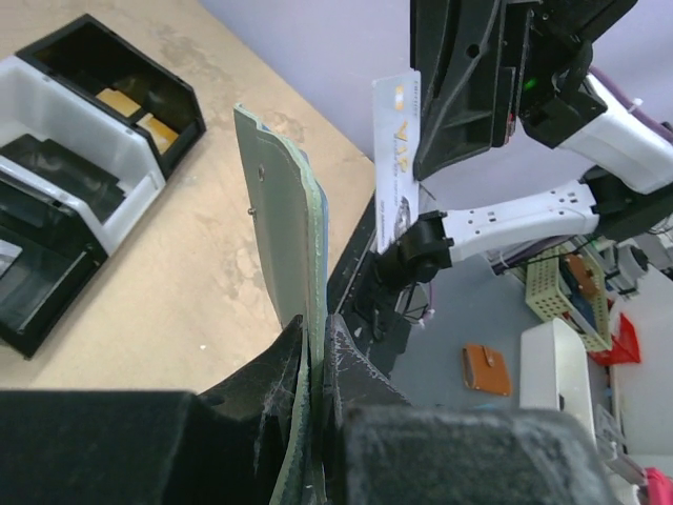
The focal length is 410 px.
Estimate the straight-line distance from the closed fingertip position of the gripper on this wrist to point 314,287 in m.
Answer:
0.043

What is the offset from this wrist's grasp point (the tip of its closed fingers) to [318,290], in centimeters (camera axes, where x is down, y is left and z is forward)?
(-1.6, -0.2, -3.9)

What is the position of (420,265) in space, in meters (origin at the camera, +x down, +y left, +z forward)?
(0.014, -0.112, 0.586)

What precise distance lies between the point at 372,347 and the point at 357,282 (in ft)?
0.350

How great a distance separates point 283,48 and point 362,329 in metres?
0.564

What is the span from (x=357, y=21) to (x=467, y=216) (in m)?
0.416

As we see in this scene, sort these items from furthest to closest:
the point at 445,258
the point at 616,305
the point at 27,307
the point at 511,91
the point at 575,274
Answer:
1. the point at 616,305
2. the point at 575,274
3. the point at 445,258
4. the point at 27,307
5. the point at 511,91

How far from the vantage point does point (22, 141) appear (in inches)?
17.53

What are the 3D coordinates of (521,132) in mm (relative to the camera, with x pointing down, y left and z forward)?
(-228, -330, 748)

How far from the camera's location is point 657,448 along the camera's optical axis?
229.5 centimetres

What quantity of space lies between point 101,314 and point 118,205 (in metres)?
0.133

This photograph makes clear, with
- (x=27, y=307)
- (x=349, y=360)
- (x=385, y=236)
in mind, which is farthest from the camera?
(x=27, y=307)

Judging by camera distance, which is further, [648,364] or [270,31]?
[648,364]

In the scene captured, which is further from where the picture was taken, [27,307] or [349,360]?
[27,307]

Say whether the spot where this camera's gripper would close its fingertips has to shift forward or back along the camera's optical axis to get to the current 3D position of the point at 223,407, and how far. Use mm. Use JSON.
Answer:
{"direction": "back", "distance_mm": 86}

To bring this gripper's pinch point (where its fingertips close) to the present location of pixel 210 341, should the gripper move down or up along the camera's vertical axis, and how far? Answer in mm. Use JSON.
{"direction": "down", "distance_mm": 74}

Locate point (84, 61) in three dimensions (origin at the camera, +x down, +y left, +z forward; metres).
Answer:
(-0.247, 0.327, 0.513)

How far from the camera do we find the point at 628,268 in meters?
1.307

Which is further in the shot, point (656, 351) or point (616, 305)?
point (616, 305)

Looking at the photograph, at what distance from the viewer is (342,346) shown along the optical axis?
10.8 cm

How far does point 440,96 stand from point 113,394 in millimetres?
241

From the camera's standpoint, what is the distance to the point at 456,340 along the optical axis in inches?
28.72

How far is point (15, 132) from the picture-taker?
44.5 cm

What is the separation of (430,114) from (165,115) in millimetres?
454

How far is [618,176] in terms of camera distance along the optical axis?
0.461m

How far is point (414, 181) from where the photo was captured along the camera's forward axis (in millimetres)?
238

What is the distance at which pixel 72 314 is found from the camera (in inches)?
15.86
